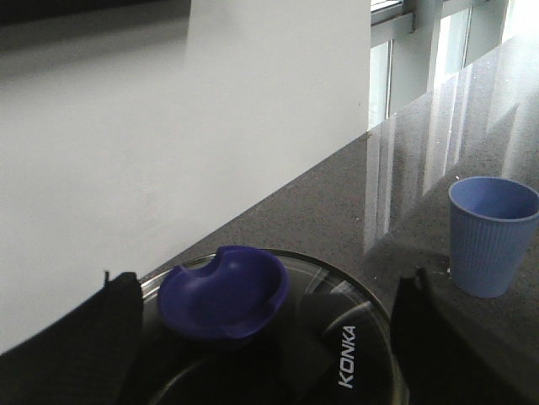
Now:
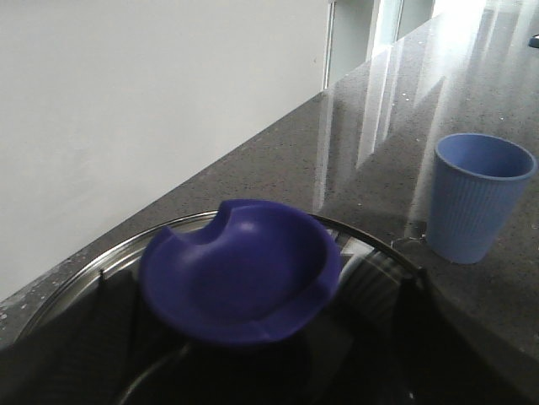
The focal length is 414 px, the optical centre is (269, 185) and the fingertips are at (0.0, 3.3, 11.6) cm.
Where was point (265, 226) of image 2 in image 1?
[246, 265]
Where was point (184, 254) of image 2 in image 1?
[189, 284]
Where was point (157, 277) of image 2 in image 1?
[168, 298]
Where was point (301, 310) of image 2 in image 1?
[257, 320]
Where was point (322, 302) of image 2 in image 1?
[270, 315]
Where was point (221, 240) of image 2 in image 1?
[215, 274]
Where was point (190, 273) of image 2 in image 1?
[191, 296]
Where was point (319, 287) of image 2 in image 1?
[269, 305]
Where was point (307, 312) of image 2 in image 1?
[261, 322]
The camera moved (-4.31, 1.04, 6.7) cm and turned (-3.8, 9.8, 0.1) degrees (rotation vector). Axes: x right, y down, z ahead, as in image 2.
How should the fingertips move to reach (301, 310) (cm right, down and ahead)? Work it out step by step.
Match in image 1: (257, 320)
Lens distortion: small
Corrected for the turn = (257, 320) rotated by (3.8, -9.8, -0.1) degrees = (186, 293)
Disparity in x = 186 − 301 = -115 px
Pixels from centre = 186 − 269 = -83 px
Depth = (focal length × move right − pixels from centre × move ahead) / disparity = (414 × (-4.31) − (-83) × 6.7) / (-115) = (-1784.34 − (-556.1)) / (-115) = -1228.24 / (-115) = 10.7 cm
Right of the camera = (x − centre x) × depth / focal length = (301 − 269) × 10.7 / 414 = 0.8 cm
Down from the camera = (y − centre y) × depth / focal length = (310 − 185) × 10.7 / 414 = 3.2 cm
From the fingertips = (right, down, depth) − fingertips = (0.8, 3.2, 10.7) − (0.0, 3.3, 11.6) = (0.8, -0.1, -0.9) cm
Between the fingers? yes
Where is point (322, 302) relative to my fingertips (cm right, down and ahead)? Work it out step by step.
Match in image 1: (270, 315)
Lens distortion: small
Corrected for the turn = (270, 315) rotated by (3.8, -9.8, -0.1) degrees = (199, 287)
Disparity in x = 199 − 322 = -123 px
Pixels from centre = 199 − 269 = -70 px
Depth = (focal length × move right − pixels from centre × move ahead) / disparity = (414 × (-4.31) − (-70) × 6.7) / (-123) = (-1784.34 − (-469)) / (-123) = -1315.34 / (-123) = 10.7 cm
Right of the camera = (x − centre x) × depth / focal length = (322 − 269) × 10.7 / 414 = 1.4 cm
Down from the camera = (y − centre y) × depth / focal length = (302 − 185) × 10.7 / 414 = 3.0 cm
From the fingertips = (right, down, depth) − fingertips = (1.4, 3.0, 10.7) − (0.0, 3.3, 11.6) = (1.4, -0.3, -0.9) cm
Between the fingers? yes
